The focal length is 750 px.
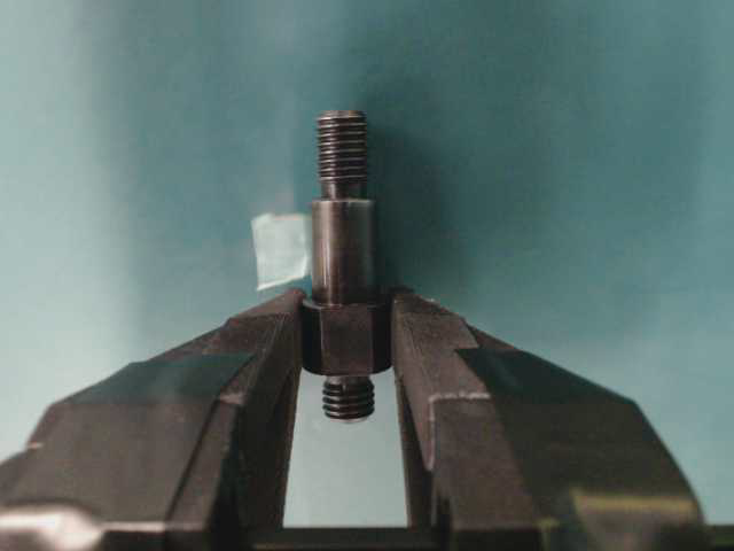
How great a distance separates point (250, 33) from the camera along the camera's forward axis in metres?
0.161

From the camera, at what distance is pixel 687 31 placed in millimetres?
163

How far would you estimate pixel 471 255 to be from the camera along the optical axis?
17.5 cm

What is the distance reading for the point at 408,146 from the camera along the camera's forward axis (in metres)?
0.167

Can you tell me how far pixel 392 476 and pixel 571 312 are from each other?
2.38 inches

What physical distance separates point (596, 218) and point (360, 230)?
0.059 metres

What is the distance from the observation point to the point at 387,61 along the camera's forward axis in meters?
0.163

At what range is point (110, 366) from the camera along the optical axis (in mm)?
180

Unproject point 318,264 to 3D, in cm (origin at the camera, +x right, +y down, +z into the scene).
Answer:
(-0.9, -0.5, 15.7)

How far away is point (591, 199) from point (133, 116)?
0.106 meters

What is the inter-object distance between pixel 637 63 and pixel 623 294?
5.3cm

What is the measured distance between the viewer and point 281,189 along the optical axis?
169 mm

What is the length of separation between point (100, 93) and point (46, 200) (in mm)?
28

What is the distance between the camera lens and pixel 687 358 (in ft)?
0.600

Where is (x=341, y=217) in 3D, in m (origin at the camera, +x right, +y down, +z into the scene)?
(-0.004, -0.014, 0.154)

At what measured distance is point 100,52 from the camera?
0.161 metres

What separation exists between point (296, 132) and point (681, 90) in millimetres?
87

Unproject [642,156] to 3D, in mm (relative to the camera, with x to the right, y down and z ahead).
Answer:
(64, -30, 171)
